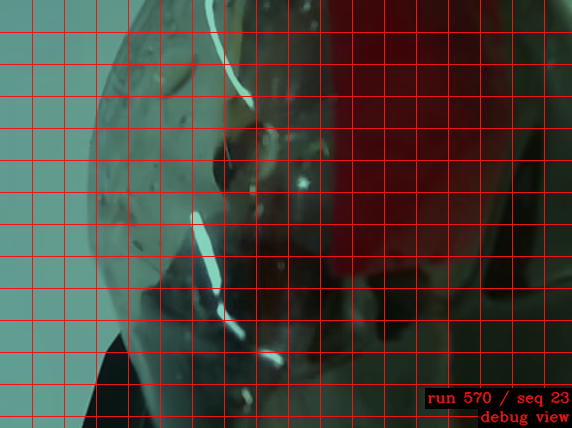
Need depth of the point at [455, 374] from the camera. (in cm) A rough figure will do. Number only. 7
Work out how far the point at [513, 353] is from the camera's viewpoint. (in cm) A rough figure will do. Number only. 7
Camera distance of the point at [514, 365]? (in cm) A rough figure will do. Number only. 7
